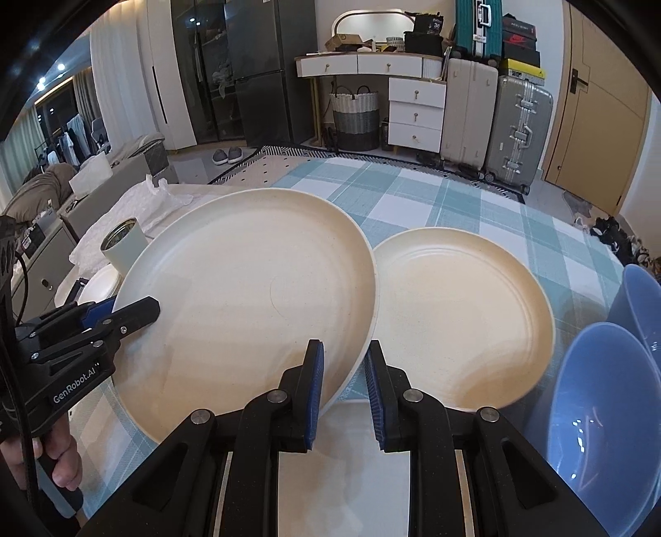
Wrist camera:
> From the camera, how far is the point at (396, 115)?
Around 130 cm.
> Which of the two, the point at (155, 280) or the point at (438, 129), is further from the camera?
The point at (438, 129).
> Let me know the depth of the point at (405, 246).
Around 25 cm.
